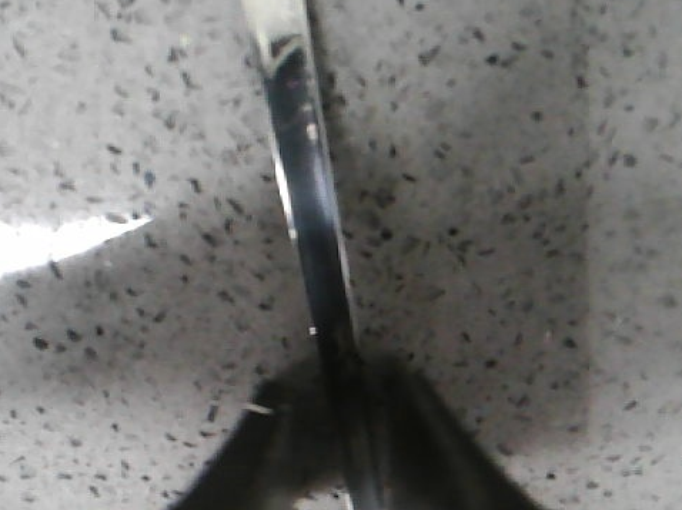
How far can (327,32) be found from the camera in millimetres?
105

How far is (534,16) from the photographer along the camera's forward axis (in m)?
0.108

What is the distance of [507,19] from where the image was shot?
0.108 meters

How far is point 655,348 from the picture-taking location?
0.422ft

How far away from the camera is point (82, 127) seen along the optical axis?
106 mm

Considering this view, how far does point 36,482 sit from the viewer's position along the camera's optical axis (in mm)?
123

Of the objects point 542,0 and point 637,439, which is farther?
point 637,439

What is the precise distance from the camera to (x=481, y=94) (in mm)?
111

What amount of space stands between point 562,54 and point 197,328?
0.074 meters

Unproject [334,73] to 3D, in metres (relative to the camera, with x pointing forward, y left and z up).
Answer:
(0.107, 0.001, 0.028)

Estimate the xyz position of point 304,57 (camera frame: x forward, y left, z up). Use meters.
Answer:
(0.104, 0.005, 0.029)

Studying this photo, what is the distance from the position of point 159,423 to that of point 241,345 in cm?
2.0

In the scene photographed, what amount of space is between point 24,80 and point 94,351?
44 mm

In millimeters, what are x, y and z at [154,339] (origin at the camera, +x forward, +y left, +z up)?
(118, 31, -14)

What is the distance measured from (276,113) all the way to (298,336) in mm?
38

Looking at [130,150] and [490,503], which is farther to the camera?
[130,150]

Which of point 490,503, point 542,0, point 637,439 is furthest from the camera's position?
point 637,439

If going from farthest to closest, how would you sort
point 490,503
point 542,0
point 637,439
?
1. point 637,439
2. point 542,0
3. point 490,503

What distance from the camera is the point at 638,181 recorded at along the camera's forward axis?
0.388ft

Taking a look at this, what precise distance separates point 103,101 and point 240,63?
2.1 cm

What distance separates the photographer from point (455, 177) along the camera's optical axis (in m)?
0.115

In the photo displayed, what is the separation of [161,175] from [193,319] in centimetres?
2.5
